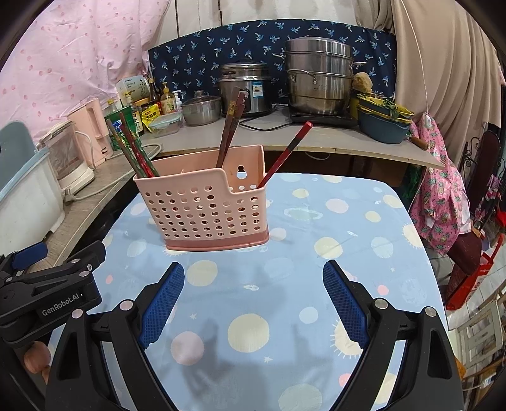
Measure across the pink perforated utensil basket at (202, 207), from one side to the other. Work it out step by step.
Real span ≈ 15.9 cm
Edge pixels: (196, 152), (210, 250)
Apparent span = √((210 - 196)² + (250 - 152)²) = 99 px
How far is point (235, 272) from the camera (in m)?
0.282
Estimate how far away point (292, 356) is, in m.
0.183
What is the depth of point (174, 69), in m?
0.877
